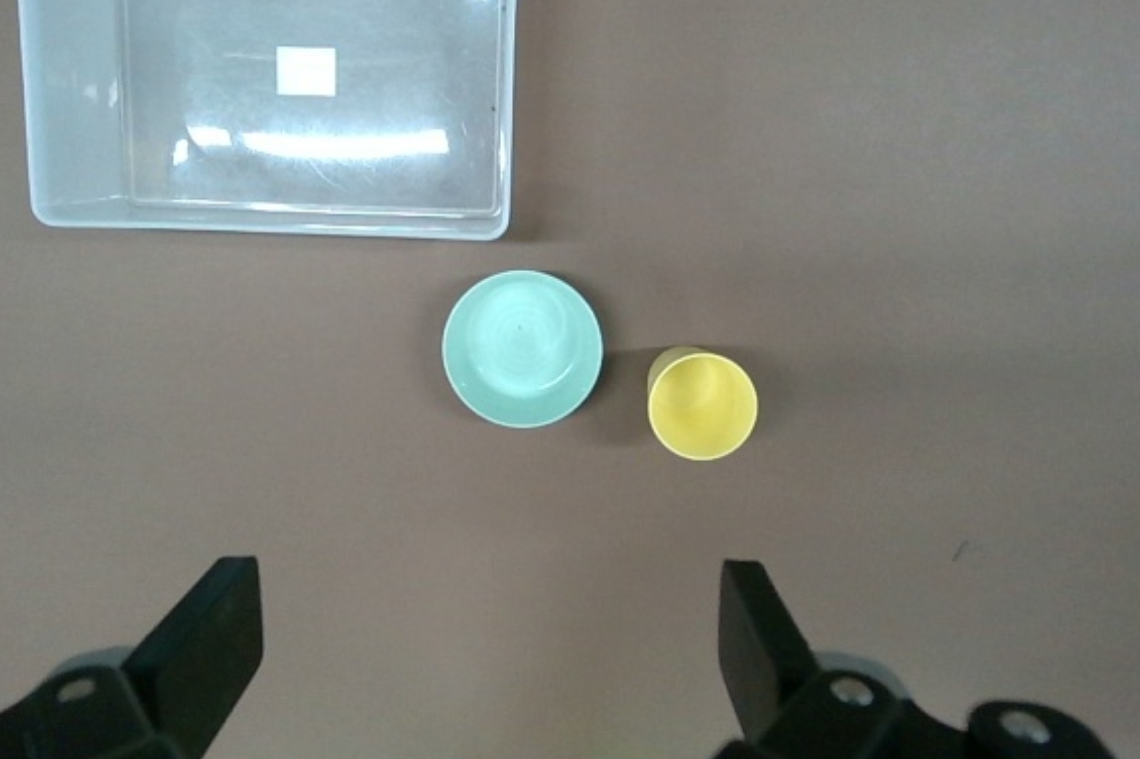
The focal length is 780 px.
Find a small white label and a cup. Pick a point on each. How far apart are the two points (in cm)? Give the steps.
Small white label: pixel (305, 69), depth: about 59.9 cm
Cup: pixel (701, 392), depth: about 59.6 cm
Offset in the image plane: about 39.1 cm
Depth offset = 59.9 - 59.6 = 0.3 cm
Straight-line distance = sqrt(offset in the image plane^2 + depth offset^2) = sqrt(39.1^2 + 0.3^2) = 39.1 cm
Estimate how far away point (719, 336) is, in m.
0.627
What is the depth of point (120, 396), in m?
0.640
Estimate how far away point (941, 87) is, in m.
0.596
